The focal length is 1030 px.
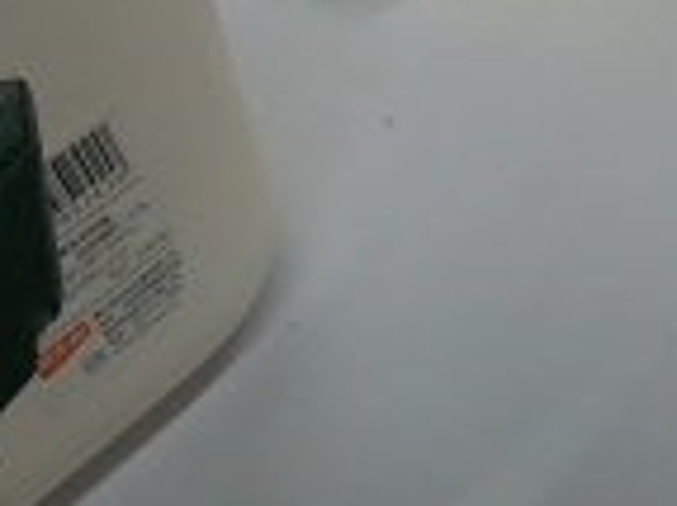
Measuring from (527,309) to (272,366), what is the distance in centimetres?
4.5

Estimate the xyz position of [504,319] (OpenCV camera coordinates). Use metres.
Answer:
(0.029, 0.011, 0.177)

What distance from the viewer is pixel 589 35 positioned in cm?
22.4

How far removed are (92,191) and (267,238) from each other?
49 mm

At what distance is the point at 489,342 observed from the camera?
17.5cm

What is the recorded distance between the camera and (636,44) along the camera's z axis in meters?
0.219

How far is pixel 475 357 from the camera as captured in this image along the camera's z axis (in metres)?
0.174

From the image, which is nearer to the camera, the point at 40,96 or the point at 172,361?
the point at 40,96

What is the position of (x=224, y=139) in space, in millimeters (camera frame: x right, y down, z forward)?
(-18, -18, 165)

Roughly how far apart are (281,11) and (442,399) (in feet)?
0.418

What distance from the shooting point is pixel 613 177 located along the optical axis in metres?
0.194

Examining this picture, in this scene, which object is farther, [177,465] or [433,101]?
[433,101]

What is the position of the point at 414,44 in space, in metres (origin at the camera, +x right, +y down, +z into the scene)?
(0.018, -0.049, 0.237)

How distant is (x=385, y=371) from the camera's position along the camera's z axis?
0.176 meters

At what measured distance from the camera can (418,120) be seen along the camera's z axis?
21.9cm

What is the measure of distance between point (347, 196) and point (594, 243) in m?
0.051

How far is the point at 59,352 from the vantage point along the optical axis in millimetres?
152

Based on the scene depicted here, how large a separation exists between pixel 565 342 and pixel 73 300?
3.09 inches

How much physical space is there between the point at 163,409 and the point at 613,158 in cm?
9.6

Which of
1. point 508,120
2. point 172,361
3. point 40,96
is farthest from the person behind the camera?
point 508,120

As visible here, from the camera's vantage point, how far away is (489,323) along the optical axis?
178 millimetres

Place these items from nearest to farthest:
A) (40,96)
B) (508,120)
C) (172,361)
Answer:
(40,96)
(172,361)
(508,120)
